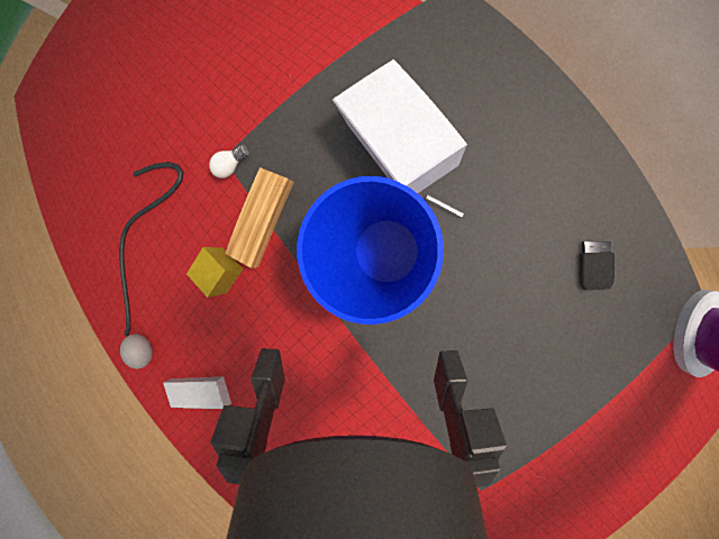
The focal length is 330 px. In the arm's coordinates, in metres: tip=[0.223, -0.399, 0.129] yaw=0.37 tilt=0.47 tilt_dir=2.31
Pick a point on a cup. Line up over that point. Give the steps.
Cup: at (370, 249)
Going straight down, the gripper lands at: (387, 316)
Gap right in the picture: about -0.015 m
Gap up in the picture: about 0.055 m
Picture right, in the arm's axes = (cos(yaw), sin(yaw)) = (cos(0.37), sin(0.37)) = (0.932, 0.362)
Picture up, in the arm's axes = (-sin(yaw), cos(yaw)) = (-0.362, 0.932)
Move = gap right * picture right + gap up * picture up = -0.015 * (0.932, 0.362) + 0.055 * (-0.362, 0.932) = (-0.034, 0.046) m
Goal = tip + move = (0.223, -0.399) + (-0.034, 0.046) = (0.189, -0.353) m
Length of the move = sqrt((-0.034)^2 + 0.046^2) = 0.057 m
Lined up to begin with (within 0.02 m)? 0.057 >= 0.02, so no
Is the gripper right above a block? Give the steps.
Block: at (258, 218)
Going straight down, the gripper lands at: (387, 316)
Gap right in the picture: about -0.111 m
Gap up in the picture: about 0.083 m
Picture right, in the arm's axes = (cos(yaw), sin(yaw)) = (cos(0.37), sin(0.37)) = (0.932, 0.362)
Picture up, in the arm's axes = (-sin(yaw), cos(yaw)) = (-0.362, 0.932)
Move = gap right * picture right + gap up * picture up = -0.111 * (0.932, 0.362) + 0.083 * (-0.362, 0.932) = (-0.133, 0.037) m
Goal = tip + move = (0.223, -0.399) + (-0.133, 0.037) = (0.090, -0.362) m
Length of the move = sqrt((-0.133)^2 + 0.037^2) = 0.138 m
Lined up (within 0.02 m)? 0.138 >= 0.02, so no
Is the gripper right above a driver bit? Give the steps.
Driver bit: at (444, 206)
Going straight down, the gripper lands at: (387, 316)
Gap right in the picture: about 0.045 m
Gap up in the picture: about 0.091 m
Picture right, in the arm's axes = (cos(yaw), sin(yaw)) = (cos(0.37), sin(0.37)) = (0.932, 0.362)
Picture up, in the arm's axes = (-sin(yaw), cos(yaw)) = (-0.362, 0.932)
Move = gap right * picture right + gap up * picture up = 0.045 * (0.932, 0.362) + 0.091 * (-0.362, 0.932) = (0.009, 0.101) m
Goal = tip + move = (0.223, -0.399) + (0.009, 0.101) = (0.232, -0.298) m
Length of the move = sqrt(0.009^2 + 0.101^2) = 0.101 m
Lined up (within 0.02 m)? 0.101 >= 0.02, so no
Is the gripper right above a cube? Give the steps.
Cube: at (214, 271)
Going straight down, the gripper lands at: (387, 316)
Gap right in the picture: about -0.148 m
Gap up in the picture: about 0.037 m
Picture right, in the arm's axes = (cos(yaw), sin(yaw)) = (cos(0.37), sin(0.37)) = (0.932, 0.362)
Picture up, in the arm's axes = (-sin(yaw), cos(yaw)) = (-0.362, 0.932)
Move = gap right * picture right + gap up * picture up = -0.148 * (0.932, 0.362) + 0.037 * (-0.362, 0.932) = (-0.151, -0.019) m
Goal = tip + move = (0.223, -0.399) + (-0.151, -0.019) = (0.072, -0.418) m
Length of the move = sqrt((-0.151)^2 + (-0.019)^2) = 0.152 m
Lined up (within 0.02 m)? 0.152 >= 0.02, so no
